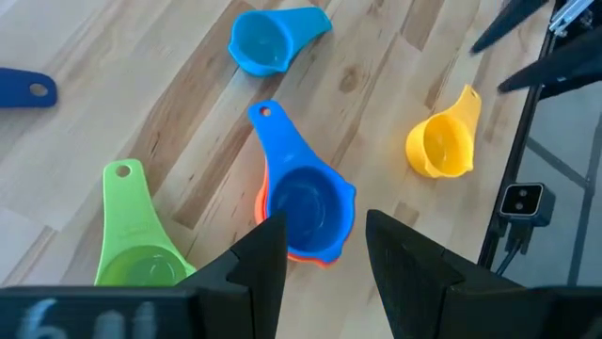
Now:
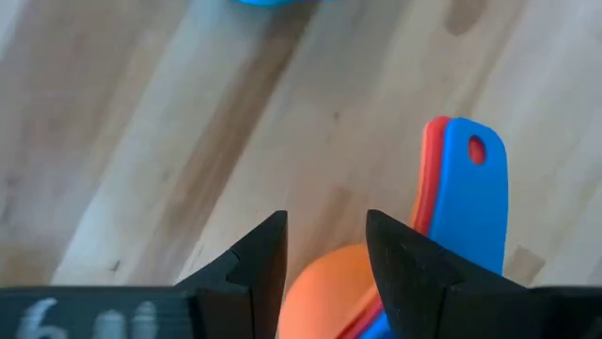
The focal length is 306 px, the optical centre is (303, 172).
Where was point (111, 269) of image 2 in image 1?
[188, 178]
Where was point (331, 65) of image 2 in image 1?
[289, 101]
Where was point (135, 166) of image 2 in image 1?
[205, 133]
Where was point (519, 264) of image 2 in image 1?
[402, 212]
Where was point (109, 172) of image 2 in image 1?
[195, 135]
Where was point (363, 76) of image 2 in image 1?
[303, 107]
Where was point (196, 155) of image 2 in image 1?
[230, 132]
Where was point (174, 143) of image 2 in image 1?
[222, 126]
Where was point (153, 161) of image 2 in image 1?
[213, 132]
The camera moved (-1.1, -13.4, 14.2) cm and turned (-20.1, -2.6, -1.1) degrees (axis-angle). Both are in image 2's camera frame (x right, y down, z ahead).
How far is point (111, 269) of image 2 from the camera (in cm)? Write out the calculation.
In image 1: (188, 178)
Lens distortion: small
With the camera's turn undone = (188, 178) rotated by (20.1, 2.6, 1.1) degrees = (199, 65)
Disparity in y = 65 - 269 = -204 px
Pixels from centre = 65 - 172 = -107 px
Depth = (focal length · move down - pixels from centre · move ahead) / disparity = (306 · (-13.4) - (-107) · 14.2) / (-204) = (-4100.4 - (-1519.4)) / (-204) = -2581 / (-204) = 12.7 cm
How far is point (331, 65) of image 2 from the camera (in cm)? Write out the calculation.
In image 1: (289, 101)
Lens distortion: small
With the camera's turn undone = (289, 101) rotated by (20.1, 2.6, 1.1) degrees = (305, -28)
Disparity in y = -28 - 65 = -93 px
Pixels from centre = -28 - 172 = -200 px
Depth = (focal length · move down - pixels from centre · move ahead) / disparity = (306 · (-13.4) - (-200) · 14.2) / (-93) = (-4100.4 - (-2840)) / (-93) = -1260.4 / (-93) = 13.6 cm
